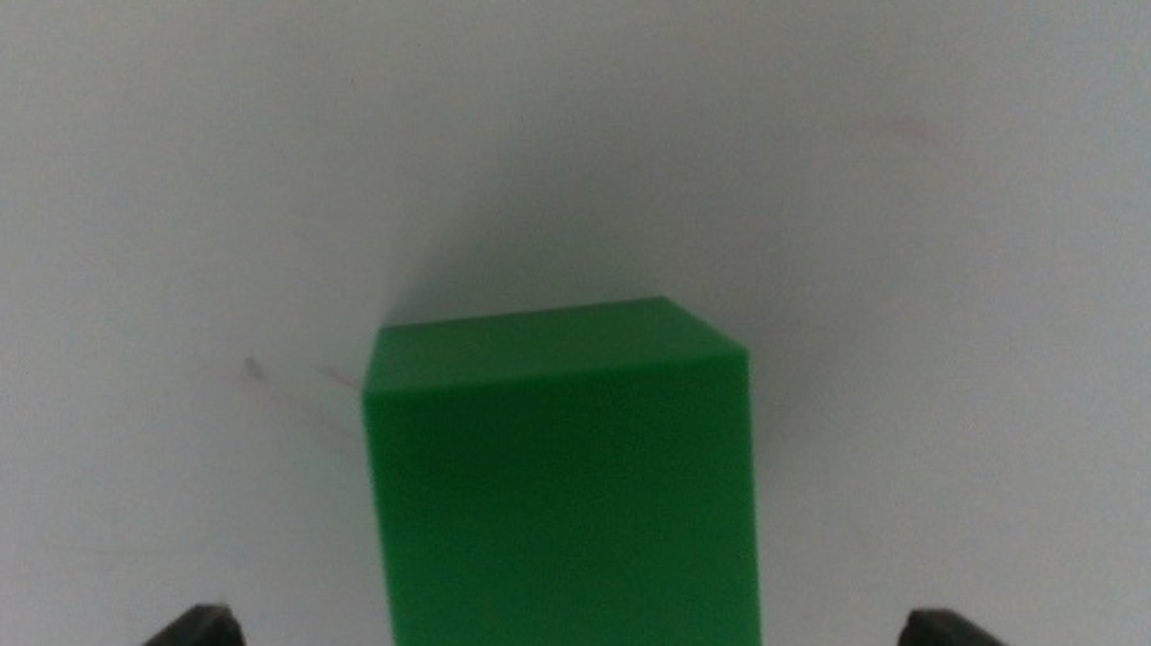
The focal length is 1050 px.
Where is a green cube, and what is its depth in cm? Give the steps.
Location: (556, 419)
Endpoints: (381, 537), (751, 493)
Span in the image = √((751 − 381)² + (537 − 493)²) = 373 px
Real span ≈ 4.7 cm
Distance = focal length × real span ÷ span in the image = 1050 × 4.7 ÷ 373 = 13.2 cm
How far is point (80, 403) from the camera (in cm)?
17.3
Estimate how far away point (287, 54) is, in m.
0.164
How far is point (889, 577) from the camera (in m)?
0.191
